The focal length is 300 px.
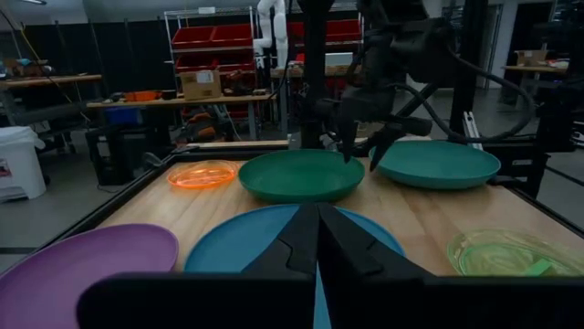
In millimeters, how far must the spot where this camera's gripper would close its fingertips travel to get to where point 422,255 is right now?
327

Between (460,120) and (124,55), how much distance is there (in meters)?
3.87

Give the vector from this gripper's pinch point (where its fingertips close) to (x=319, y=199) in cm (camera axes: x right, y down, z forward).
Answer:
(3.3, 3.6, 40.1)

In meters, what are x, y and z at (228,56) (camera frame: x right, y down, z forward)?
(-0.789, -1.333, 3.524)

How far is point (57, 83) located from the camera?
282.1 cm

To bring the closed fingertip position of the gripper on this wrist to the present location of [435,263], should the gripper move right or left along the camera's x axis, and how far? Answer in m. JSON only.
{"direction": "right", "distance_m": 0.165}

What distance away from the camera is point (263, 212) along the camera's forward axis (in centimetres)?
47.2

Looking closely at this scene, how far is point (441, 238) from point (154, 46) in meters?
3.94

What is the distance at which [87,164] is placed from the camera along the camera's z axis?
3.19m

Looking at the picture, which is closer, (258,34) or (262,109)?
(258,34)

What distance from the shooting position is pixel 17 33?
10.180 feet

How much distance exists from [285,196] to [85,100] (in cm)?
355.3

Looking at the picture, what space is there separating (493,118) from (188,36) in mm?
3864

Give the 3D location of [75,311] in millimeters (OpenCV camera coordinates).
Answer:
(-226, 148, 302)

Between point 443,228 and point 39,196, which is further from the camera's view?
point 39,196

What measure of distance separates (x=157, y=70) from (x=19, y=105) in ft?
4.47

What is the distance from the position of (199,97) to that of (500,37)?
4.72m

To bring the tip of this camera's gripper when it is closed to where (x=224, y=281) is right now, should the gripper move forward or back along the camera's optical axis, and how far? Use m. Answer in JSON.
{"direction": "back", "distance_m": 0.075}

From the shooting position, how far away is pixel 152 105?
8.447 feet

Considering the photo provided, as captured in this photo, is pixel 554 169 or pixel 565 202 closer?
pixel 565 202

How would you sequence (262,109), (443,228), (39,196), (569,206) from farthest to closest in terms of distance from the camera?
1. (262,109)
2. (39,196)
3. (569,206)
4. (443,228)

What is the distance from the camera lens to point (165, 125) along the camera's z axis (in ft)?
9.34

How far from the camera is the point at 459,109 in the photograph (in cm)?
71.6

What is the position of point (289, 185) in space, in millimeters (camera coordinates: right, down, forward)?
(-10, 36, 594)

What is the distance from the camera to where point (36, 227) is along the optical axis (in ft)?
6.50

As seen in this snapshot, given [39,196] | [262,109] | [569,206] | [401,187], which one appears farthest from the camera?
[262,109]

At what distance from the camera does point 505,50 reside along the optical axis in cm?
458.9
